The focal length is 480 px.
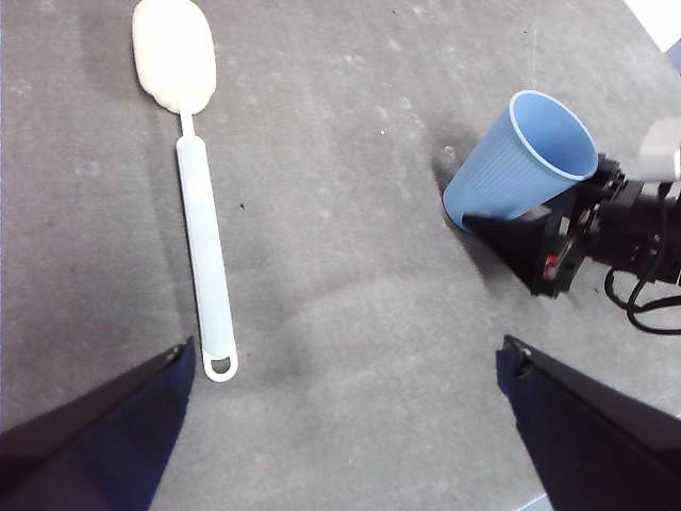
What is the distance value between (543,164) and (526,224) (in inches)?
2.36

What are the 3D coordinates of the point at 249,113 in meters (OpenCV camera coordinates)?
(-0.080, -0.115, 0.389)

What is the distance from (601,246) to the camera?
351 millimetres

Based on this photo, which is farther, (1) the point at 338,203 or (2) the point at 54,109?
(1) the point at 338,203

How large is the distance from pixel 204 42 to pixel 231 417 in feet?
0.836

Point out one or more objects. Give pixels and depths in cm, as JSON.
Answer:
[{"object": "brush", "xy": [201, 244], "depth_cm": 29.8}]

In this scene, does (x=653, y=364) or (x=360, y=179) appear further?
(x=653, y=364)

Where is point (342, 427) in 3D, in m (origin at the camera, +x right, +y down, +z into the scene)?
(-0.004, 0.106, 0.301)

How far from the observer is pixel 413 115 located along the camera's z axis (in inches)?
18.70

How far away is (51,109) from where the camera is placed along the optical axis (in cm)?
31.9

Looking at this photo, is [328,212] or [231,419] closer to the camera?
[231,419]

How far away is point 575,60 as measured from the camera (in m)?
0.682

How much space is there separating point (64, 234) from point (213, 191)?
0.097 meters

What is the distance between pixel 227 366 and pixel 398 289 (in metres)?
0.142

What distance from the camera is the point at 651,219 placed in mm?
324

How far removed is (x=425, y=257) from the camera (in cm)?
39.5

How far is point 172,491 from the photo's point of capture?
0.816 ft

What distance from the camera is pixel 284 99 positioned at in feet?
1.352
